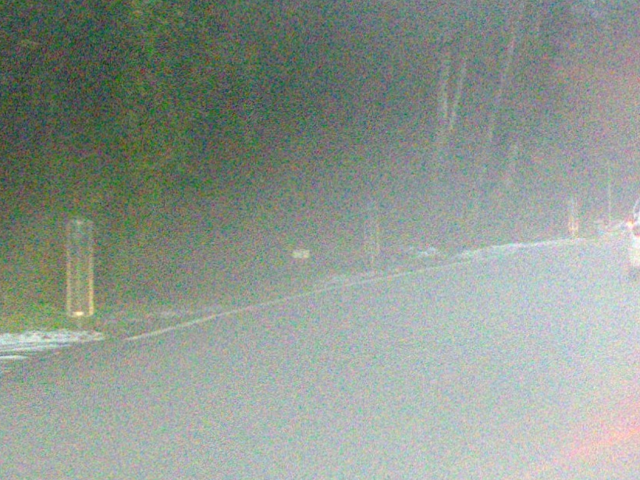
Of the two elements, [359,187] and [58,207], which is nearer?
[58,207]

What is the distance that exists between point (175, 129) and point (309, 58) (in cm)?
1425

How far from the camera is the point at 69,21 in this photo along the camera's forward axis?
31.0m

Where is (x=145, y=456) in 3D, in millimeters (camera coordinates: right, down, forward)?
(-978, 1212, 15106)

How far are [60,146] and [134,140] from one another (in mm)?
3470

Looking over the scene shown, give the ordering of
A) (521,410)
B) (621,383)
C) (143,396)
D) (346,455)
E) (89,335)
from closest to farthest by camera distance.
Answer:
1. (346,455)
2. (521,410)
3. (143,396)
4. (621,383)
5. (89,335)

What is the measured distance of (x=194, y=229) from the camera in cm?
4386

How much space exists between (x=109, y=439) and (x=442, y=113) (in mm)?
59764

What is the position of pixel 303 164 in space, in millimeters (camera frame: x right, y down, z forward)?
(-316, -1431, 50942)

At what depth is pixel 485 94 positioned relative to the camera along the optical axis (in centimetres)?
7566

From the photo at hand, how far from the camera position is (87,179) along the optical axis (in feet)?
105

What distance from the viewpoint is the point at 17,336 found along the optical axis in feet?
88.7

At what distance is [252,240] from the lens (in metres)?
49.9

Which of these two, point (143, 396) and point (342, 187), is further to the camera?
point (342, 187)

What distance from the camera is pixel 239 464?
47.9 ft

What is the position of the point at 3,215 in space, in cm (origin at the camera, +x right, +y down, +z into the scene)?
(-353, -28, 3001)

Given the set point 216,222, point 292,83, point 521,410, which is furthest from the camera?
point 292,83

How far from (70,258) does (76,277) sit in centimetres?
24

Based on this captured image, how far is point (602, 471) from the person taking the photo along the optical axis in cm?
1447

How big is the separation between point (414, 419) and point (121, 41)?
16886mm

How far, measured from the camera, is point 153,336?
27.8m

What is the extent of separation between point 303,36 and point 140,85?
46.2 feet

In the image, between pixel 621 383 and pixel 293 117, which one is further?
pixel 293 117
